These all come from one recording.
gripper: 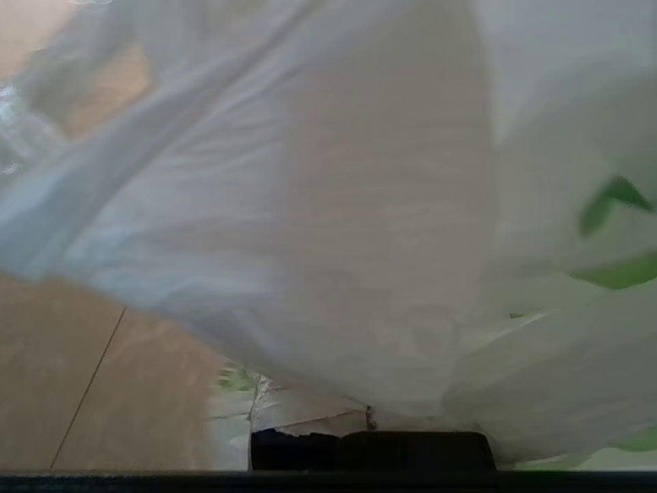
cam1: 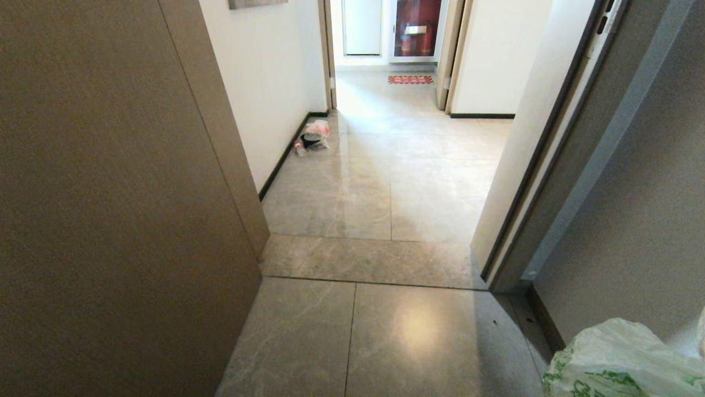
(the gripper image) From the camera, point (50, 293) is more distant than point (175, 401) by fourteen centimetres.
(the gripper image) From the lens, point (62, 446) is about sixty-eight centimetres away.
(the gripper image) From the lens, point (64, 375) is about seventy-six centimetres away.
